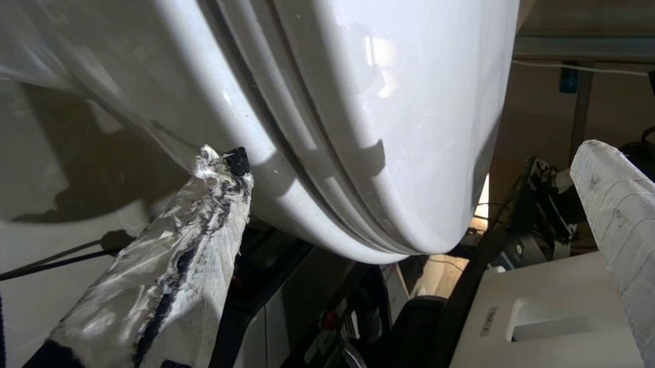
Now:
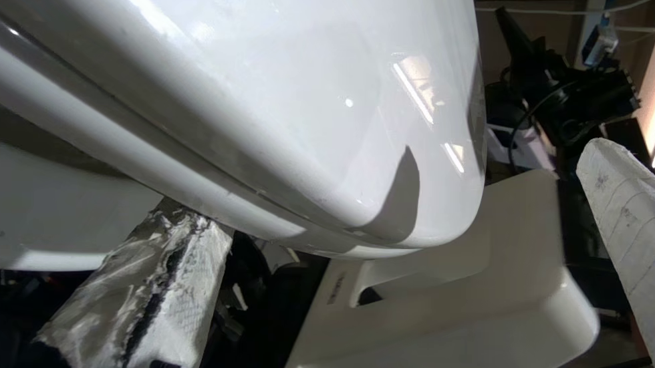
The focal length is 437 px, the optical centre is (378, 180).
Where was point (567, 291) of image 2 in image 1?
out of view
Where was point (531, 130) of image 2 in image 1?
out of view
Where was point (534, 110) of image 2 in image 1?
out of view
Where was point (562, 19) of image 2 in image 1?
out of view
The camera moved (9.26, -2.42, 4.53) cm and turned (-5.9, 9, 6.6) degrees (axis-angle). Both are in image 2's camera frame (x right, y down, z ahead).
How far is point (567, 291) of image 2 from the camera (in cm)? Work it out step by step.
Same point in image 1: out of view, so can't triangulate
Estimated depth ≈ 25.2 cm
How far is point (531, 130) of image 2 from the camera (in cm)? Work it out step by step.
Same point in image 1: out of view, so can't triangulate
Estimated depth ≈ 59.1 cm
